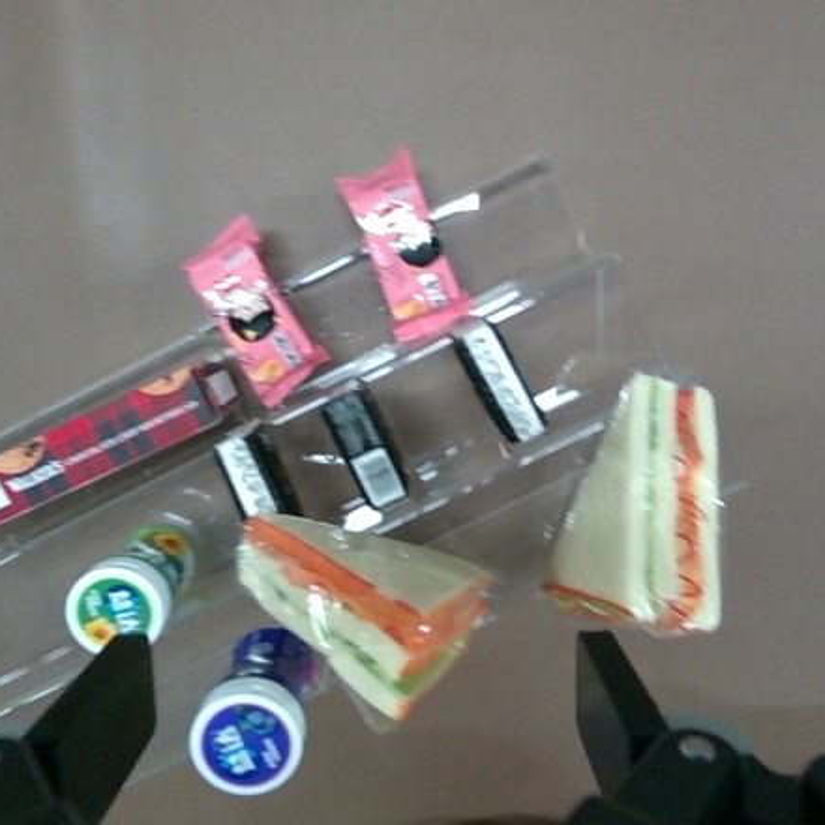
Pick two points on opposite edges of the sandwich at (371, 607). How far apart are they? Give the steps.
Physical size ≈ 13.7 cm
Opposite edges: (244, 534), (457, 656)
Apparent size = sqrt((457 - 244)^2 + (656 - 534)^2) = 245 px
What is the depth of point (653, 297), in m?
0.565
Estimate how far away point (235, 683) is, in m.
0.367
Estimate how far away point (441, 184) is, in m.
0.553
